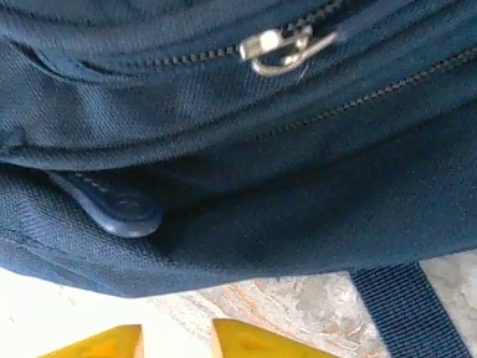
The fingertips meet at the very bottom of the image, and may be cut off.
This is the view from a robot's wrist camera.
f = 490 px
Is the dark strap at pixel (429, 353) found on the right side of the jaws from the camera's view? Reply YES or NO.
YES
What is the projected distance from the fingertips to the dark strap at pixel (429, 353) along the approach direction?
1.9 in
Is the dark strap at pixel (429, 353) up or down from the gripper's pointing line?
down
